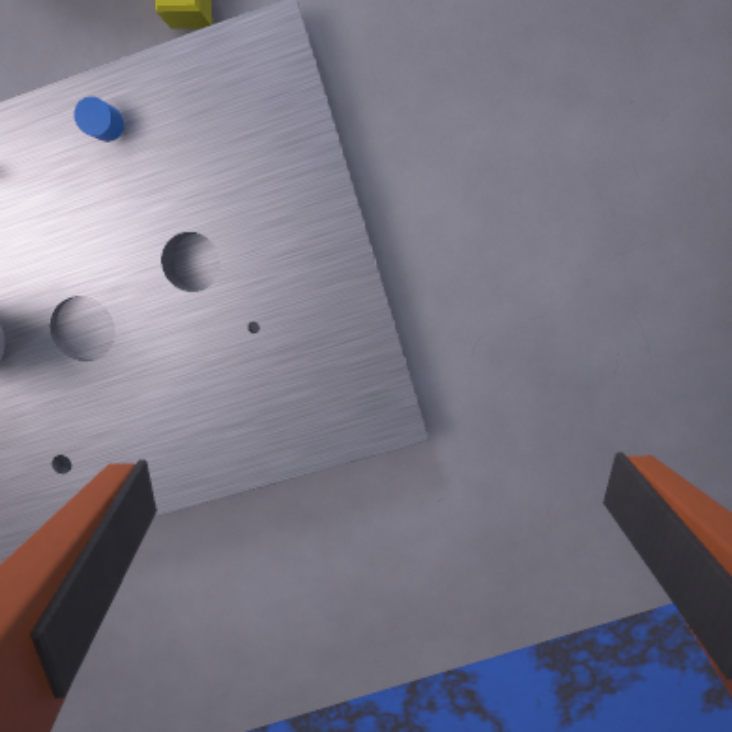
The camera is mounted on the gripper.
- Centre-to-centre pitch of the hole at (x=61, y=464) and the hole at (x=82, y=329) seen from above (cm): 6 cm
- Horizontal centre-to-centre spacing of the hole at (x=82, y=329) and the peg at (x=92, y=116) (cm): 9 cm
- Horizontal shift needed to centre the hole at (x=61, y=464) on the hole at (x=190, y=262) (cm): 11 cm
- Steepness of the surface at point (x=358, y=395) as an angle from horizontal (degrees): 0°
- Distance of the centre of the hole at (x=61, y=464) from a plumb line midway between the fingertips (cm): 15 cm
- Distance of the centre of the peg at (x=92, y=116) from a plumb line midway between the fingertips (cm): 15 cm
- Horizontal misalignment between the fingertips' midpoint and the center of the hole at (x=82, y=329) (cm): 13 cm
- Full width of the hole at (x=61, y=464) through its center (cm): 1 cm
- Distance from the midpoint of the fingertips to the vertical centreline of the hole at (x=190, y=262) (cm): 9 cm
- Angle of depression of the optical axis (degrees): 77°
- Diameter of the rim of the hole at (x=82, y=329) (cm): 3 cm
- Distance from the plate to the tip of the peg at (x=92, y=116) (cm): 1 cm
